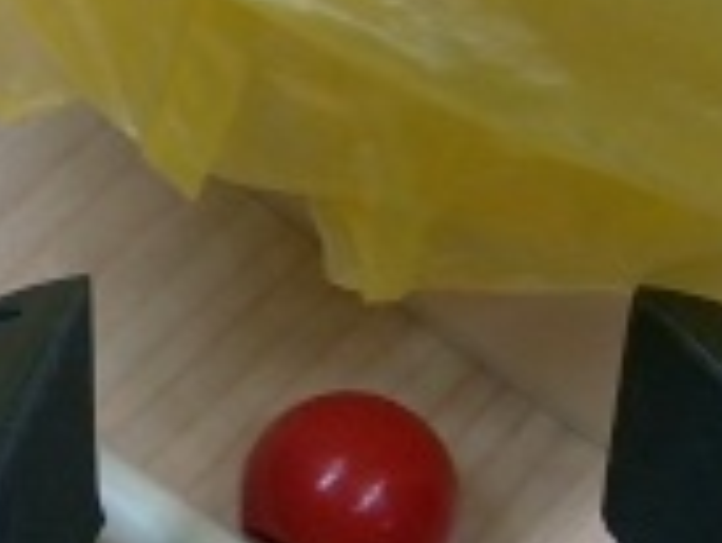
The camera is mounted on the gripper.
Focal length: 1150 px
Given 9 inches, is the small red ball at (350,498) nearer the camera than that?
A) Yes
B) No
A)
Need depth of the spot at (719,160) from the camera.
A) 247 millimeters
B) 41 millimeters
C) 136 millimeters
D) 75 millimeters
D)
